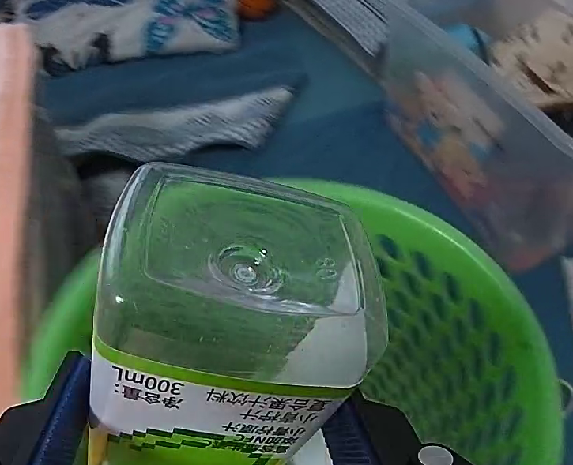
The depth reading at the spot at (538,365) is 227 millimeters.
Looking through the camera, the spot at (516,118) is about 505 millimeters away.
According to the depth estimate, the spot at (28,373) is 205 millimeters from the camera.
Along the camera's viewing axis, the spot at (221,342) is 83 millimeters out.
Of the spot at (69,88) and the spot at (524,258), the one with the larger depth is the spot at (69,88).
